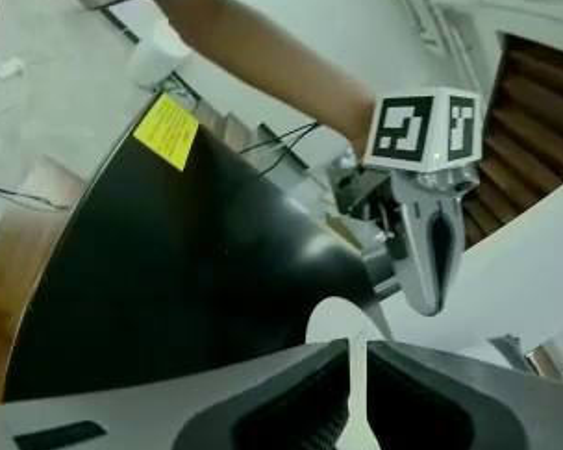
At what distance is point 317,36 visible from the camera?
3.120 m

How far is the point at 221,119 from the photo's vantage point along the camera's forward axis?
3490mm

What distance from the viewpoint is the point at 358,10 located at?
285.1 cm

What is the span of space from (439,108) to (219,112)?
12.722 feet

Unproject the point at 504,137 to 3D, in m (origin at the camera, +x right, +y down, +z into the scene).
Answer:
(2.093, -0.824, 2.031)

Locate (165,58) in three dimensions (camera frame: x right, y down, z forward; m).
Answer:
(-1.176, -1.551, 2.434)

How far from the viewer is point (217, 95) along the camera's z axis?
136.70 inches

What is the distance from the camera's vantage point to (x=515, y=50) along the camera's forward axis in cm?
152.2

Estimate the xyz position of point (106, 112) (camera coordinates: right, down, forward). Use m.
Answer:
(-1.484, -0.887, 2.134)

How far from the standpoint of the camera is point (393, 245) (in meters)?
0.207

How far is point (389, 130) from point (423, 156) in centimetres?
3.5

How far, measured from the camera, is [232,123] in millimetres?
3451

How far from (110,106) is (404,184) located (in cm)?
272.9

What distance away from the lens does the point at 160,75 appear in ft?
8.563

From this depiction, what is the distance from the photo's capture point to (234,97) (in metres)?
3.517

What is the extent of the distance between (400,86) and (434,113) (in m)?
4.241
